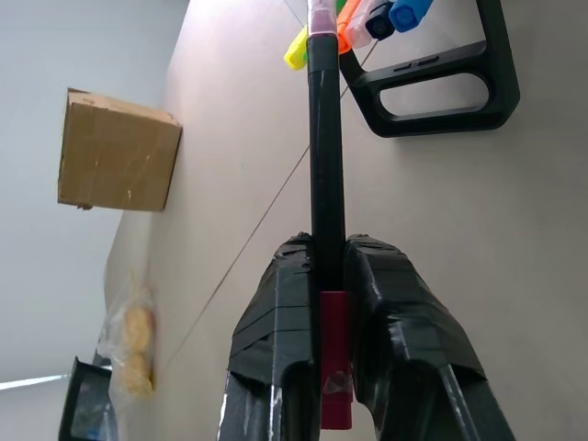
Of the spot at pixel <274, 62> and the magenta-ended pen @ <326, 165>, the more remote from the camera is the spot at pixel <274, 62>.
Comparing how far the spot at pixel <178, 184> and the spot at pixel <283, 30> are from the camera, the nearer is the spot at pixel <283, 30>.
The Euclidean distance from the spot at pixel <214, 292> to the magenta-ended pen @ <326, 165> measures 32.4 centimeters.
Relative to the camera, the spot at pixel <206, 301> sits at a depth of 40.6 centimeters.
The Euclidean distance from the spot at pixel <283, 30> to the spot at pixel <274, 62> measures 2.7 centimeters.
